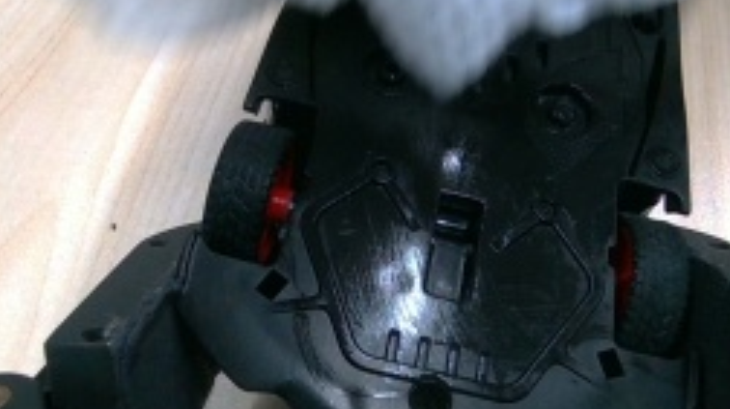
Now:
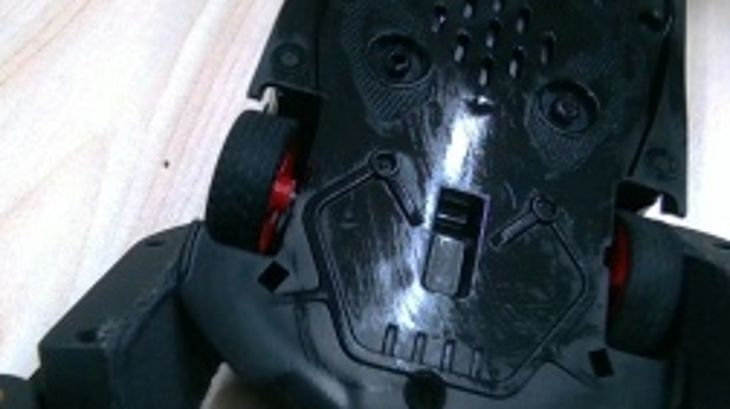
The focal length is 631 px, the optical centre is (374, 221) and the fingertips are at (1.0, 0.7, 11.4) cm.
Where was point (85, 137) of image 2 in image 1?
[36, 205]
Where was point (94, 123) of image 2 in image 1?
[44, 190]
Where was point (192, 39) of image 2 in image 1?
[138, 99]
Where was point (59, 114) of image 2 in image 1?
[11, 184]
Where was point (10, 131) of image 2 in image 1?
out of view
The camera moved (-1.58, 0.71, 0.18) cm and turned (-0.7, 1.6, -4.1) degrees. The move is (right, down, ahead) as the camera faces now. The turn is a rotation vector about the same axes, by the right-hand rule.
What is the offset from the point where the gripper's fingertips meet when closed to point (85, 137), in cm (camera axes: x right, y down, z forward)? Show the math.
In image 1: (36, 205)
Lens distortion: small
Corrected for the turn = (36, 205) rotated by (0.7, -1.6, 4.1) degrees = (15, 172)
Parallax in x = 15 - 85 = -70 px
Pixels from centre = 15 - 374 = -359 px
Depth = (focal length × move right - pixels from centre × move ahead) / parallax = (631 × (-1.58) - (-359) × 0.18) / (-70) = (-996.98 - (-64.62)) / (-70) = -932.36 / (-70) = 13.3 cm
Right of the camera = (x - centre x) × depth / focal length = (85 - 374) × 13.3 / 631 = -6.1 cm
Down from the camera = (y - centre y) × depth / focal length = (137 - 221) × 13.3 / 631 = -1.8 cm
Offset = (right, down, depth) - fingertips = (-6.1, -1.8, 13.3) - (1.0, 0.7, 11.4) = (-7.1, -2.5, 1.9) cm
Between the fingers? no
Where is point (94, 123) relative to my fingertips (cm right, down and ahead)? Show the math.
In image 1: (44, 190)
Lens distortion: small
Corrected for the turn = (44, 190) rotated by (0.7, -1.6, 4.1) degrees = (24, 157)
Parallax in x = 24 - 94 = -70 px
Pixels from centre = 24 - 374 = -350 px
Depth = (focal length × move right - pixels from centre × move ahead) / parallax = (631 × (-1.58) - (-350) × 0.18) / (-70) = (-996.98 - (-63)) / (-70) = -933.98 / (-70) = 13.3 cm
Right of the camera = (x - centre x) × depth / focal length = (94 - 374) × 13.3 / 631 = -5.9 cm
Down from the camera = (y - centre y) × depth / focal length = (123 - 221) × 13.3 / 631 = -2.1 cm
Offset = (right, down, depth) - fingertips = (-5.9, -2.1, 13.3) - (1.0, 0.7, 11.4) = (-6.9, -2.8, 1.9) cm
Between the fingers? no
